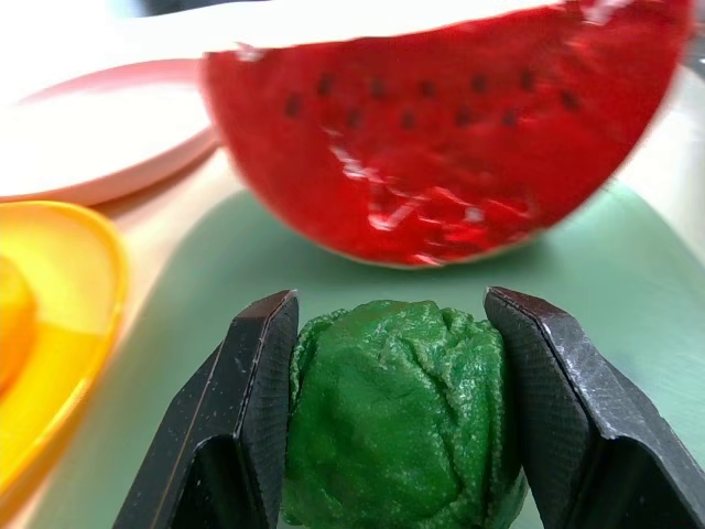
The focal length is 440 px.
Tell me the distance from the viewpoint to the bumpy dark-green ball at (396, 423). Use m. 0.074 meters, roughly.
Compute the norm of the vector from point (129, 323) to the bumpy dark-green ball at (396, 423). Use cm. It comes to 13.8 centimeters.
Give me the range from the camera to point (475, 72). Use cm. It's roughly 14.2 centimeters from the lens.
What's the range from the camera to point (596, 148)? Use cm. Somewhere near 14.0 centimeters.
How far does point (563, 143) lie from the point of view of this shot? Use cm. Looks like 14.3 centimeters.
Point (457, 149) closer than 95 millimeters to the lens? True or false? False
